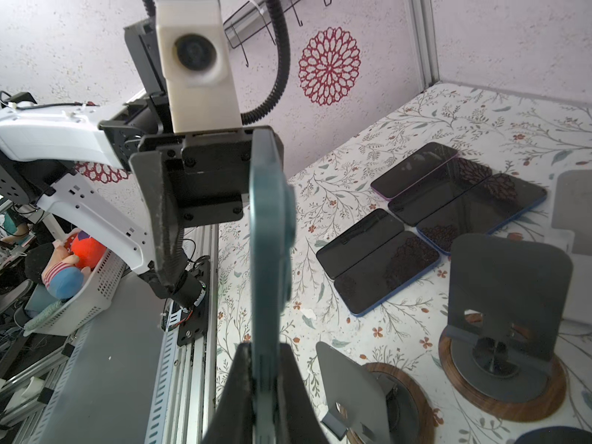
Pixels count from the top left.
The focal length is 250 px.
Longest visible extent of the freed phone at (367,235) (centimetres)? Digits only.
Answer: 14.6
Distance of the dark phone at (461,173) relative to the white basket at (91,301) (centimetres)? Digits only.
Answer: 94.9
